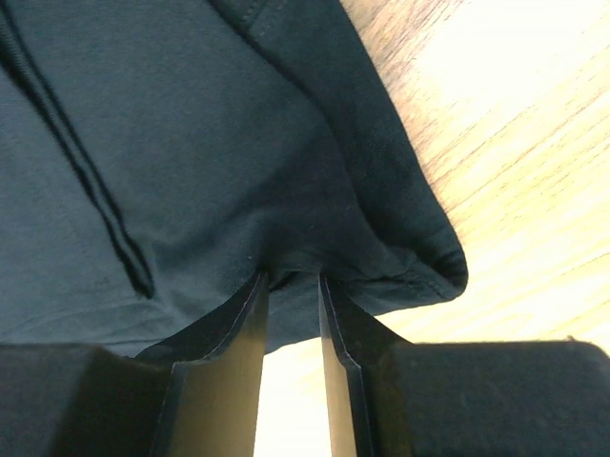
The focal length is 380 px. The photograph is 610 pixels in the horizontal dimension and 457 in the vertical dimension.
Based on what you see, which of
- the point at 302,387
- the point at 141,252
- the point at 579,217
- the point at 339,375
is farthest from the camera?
the point at 302,387

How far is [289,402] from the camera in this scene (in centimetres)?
23.0

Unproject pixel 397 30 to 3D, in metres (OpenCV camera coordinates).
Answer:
(0.025, -0.055, 0.102)

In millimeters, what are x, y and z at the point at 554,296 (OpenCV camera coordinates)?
(105, 28, 157)

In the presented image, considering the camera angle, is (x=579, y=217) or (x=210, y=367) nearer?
(x=210, y=367)

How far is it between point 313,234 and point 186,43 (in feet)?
0.238

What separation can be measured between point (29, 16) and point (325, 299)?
0.113 meters

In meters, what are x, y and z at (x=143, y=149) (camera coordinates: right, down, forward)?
(-0.055, -0.027, 0.124)

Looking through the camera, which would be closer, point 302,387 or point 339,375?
point 339,375

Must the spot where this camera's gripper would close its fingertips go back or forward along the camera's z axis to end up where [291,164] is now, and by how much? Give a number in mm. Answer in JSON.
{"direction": "back", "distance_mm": 24}

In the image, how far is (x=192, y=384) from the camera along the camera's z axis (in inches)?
2.14

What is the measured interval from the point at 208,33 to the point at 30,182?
86mm

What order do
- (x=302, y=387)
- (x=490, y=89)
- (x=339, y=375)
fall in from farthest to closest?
(x=302, y=387) → (x=490, y=89) → (x=339, y=375)

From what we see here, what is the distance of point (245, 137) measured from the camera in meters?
0.120

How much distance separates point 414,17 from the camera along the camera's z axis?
0.328 ft

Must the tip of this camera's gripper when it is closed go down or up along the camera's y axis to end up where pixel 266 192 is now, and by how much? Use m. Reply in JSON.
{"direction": "up", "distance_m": 0.033}

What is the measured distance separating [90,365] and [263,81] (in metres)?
0.092

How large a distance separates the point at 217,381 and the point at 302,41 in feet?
0.286

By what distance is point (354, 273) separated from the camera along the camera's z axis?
0.487ft

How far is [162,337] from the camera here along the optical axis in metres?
0.188

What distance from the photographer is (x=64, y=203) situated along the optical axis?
13.7 cm

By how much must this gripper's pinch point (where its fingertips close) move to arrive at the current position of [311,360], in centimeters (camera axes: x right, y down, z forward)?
(0.8, 5.0, 5.2)

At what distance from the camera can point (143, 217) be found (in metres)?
0.142

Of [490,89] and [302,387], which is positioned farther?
[302,387]

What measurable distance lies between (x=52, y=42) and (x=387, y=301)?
144mm

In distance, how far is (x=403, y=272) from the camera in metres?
0.147

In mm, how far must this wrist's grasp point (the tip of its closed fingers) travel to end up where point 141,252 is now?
64
